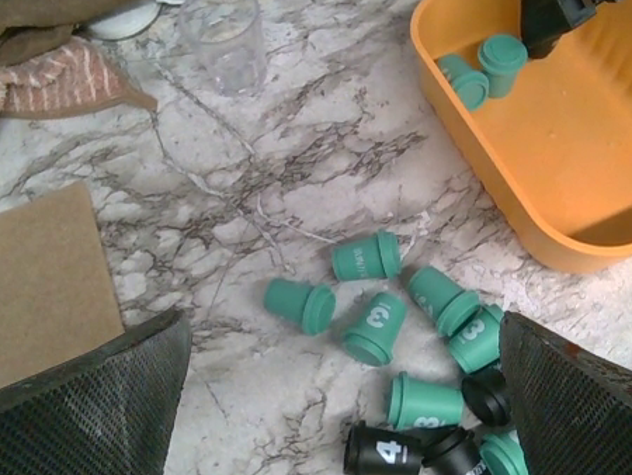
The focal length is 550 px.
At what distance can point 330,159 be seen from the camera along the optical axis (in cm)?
44.0

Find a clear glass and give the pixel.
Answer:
(226,35)

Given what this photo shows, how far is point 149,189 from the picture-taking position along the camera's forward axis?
45.2 centimetres

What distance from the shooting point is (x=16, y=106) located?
0.49m

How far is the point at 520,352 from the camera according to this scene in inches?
5.09

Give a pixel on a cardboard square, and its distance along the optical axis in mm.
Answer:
[40,276], 427 mm

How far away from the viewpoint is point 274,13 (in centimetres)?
51.9

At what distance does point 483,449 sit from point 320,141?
0.857ft

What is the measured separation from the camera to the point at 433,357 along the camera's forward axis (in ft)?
1.19

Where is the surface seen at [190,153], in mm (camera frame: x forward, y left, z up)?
(462, 103, 69)

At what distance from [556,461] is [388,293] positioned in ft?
0.84

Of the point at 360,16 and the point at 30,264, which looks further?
the point at 360,16

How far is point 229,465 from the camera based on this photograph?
35.1cm

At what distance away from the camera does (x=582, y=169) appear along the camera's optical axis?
403 millimetres

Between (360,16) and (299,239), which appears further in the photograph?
(360,16)

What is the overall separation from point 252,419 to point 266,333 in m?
0.06

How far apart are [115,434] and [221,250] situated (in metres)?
0.32

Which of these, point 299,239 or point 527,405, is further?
point 299,239

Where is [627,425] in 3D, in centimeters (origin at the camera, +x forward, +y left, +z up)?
(7.9, -4.7, -2.8)
